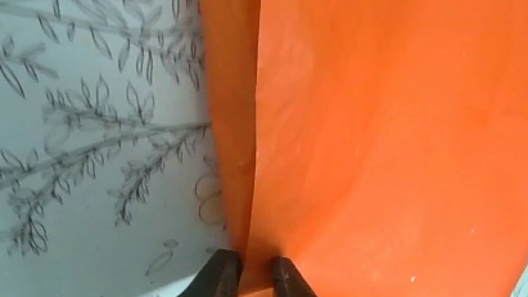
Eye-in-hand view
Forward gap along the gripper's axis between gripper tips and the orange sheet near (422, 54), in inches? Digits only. 2.5
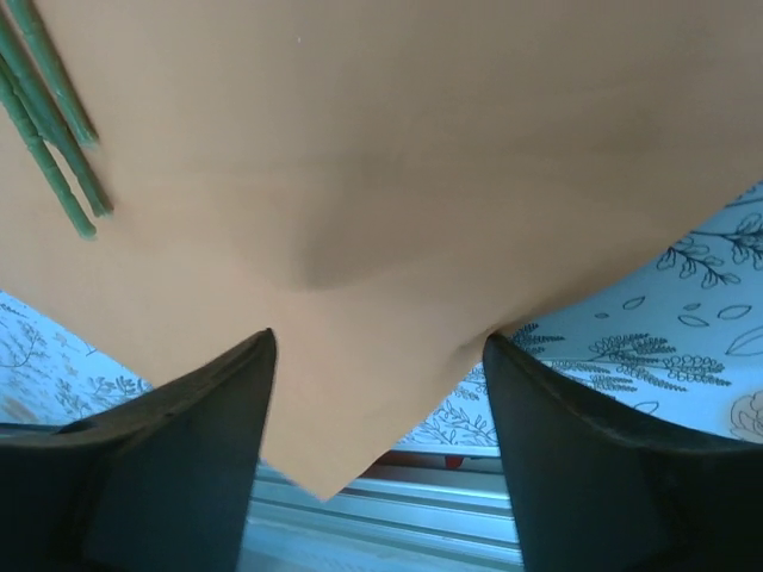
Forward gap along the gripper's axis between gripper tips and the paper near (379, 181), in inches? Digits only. 0.9
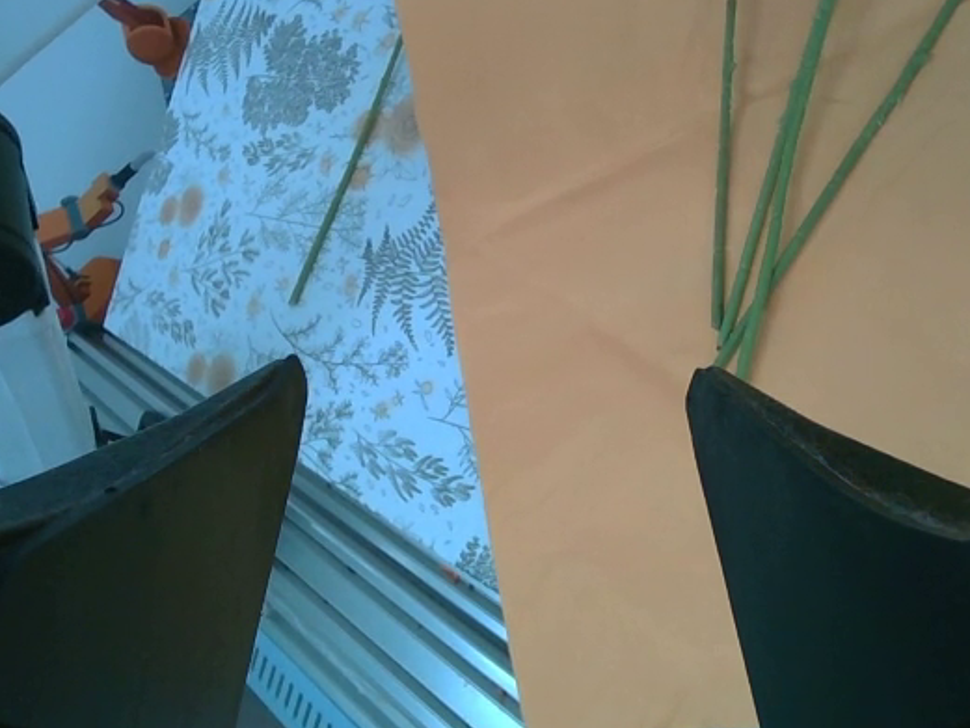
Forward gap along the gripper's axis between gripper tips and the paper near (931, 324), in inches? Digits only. 4.0
